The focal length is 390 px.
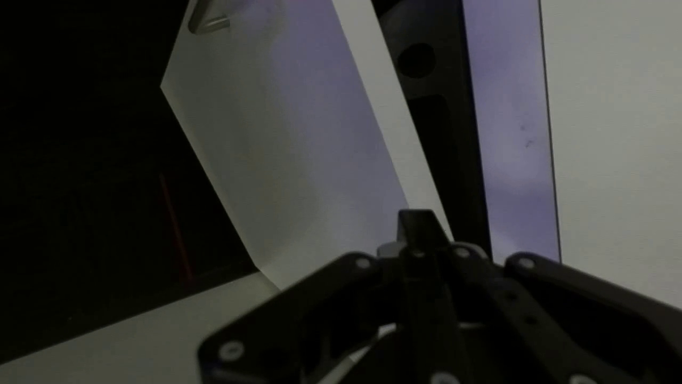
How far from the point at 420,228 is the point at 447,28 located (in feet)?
0.680

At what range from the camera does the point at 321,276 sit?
113mm

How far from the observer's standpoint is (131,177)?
90.5 cm

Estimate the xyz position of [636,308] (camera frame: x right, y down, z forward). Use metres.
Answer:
(0.074, 0.029, 0.099)

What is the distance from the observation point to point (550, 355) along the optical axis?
0.246 feet

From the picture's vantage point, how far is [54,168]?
0.841 m

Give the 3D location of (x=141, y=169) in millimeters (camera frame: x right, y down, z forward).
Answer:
(-469, -56, 912)

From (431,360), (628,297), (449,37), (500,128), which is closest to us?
(431,360)

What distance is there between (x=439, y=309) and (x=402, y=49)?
0.275 m

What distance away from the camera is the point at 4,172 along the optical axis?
0.806m

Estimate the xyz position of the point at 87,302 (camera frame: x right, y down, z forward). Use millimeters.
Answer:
(-583, 246, 890)

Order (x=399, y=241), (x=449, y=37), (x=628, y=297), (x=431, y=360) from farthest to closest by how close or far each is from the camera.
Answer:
(x=449, y=37) → (x=399, y=241) → (x=628, y=297) → (x=431, y=360)

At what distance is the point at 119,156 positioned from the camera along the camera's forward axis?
890 mm

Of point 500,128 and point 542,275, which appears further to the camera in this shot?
point 500,128

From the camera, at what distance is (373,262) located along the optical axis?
121 millimetres

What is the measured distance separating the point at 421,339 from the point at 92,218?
98.9 cm

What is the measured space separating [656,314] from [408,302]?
0.062 meters

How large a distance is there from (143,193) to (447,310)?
37.92 inches

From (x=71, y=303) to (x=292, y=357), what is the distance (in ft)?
3.328

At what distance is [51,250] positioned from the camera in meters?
0.853

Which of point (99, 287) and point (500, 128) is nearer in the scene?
point (500, 128)

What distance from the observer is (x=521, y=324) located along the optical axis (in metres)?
0.087

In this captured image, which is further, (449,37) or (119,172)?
(119,172)
